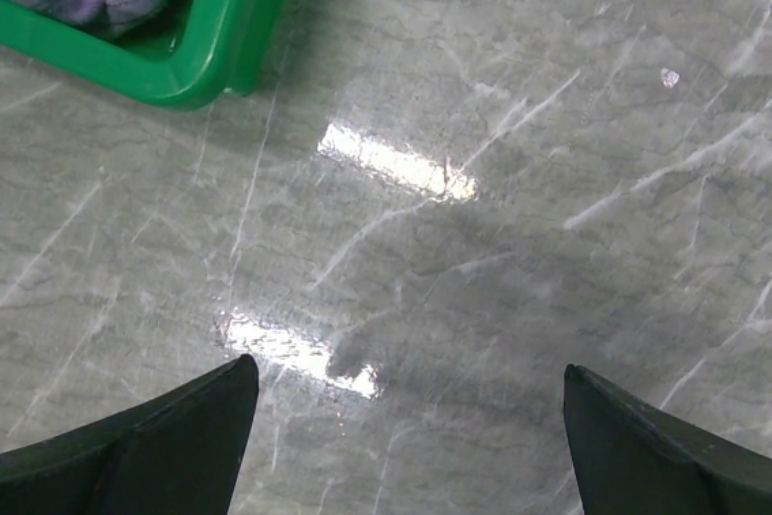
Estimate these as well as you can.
### Camera view: the green bin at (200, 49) left or right of the gripper?
left

### fingertips to the green bin, forward component along the approach axis only? Roughly is fine. Write numbers in words.
sixty-two millimetres

